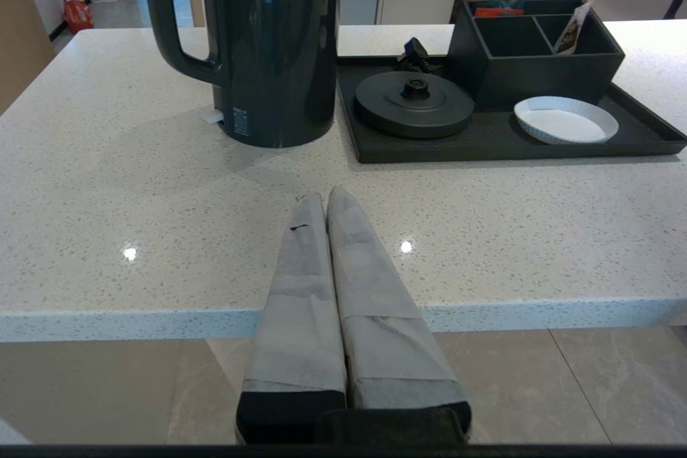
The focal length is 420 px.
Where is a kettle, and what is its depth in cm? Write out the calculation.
Location: (272, 62)
Opposite edges: (175, 69), (335, 69)
Span in the image = 335 - 175 = 160 px
True span ≈ 16.7 cm
Depth = focal length * true span / span in the image = 420 * 16.7 / 160 = 43.8 cm
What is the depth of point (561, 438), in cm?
104.3
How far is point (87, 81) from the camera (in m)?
0.580
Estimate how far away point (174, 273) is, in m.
0.339
